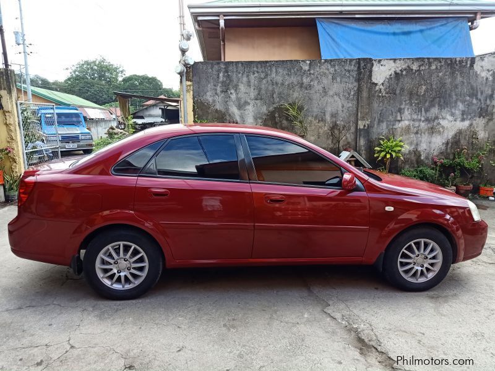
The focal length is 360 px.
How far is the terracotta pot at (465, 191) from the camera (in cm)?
734.4
